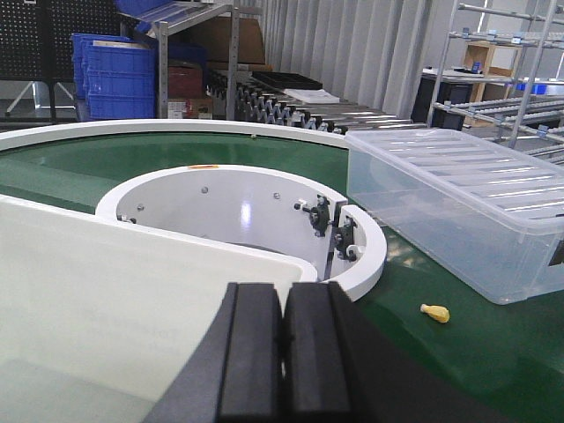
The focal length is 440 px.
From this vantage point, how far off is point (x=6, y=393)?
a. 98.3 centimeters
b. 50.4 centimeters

b.

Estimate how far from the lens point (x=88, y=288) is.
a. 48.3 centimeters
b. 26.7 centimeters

a.

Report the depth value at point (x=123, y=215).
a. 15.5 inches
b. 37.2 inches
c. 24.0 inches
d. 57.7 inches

b.

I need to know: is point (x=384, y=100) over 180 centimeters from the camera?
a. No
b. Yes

b.

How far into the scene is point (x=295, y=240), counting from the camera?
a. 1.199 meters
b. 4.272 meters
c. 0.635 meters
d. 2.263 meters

a.

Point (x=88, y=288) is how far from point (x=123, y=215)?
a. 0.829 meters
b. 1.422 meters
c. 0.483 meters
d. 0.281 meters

c.

